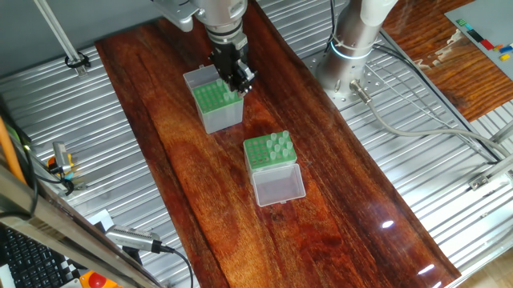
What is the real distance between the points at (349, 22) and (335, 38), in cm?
8.8
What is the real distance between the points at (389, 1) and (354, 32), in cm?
12.0
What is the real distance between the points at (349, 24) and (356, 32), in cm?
2.8
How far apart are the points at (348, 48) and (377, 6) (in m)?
0.169
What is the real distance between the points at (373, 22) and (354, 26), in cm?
4.8
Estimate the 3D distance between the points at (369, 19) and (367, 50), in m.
0.137
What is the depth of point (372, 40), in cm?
103.2
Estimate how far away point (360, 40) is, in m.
1.014
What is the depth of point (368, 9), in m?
0.902
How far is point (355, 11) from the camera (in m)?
0.944
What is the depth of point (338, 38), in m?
1.048
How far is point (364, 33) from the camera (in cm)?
99.0
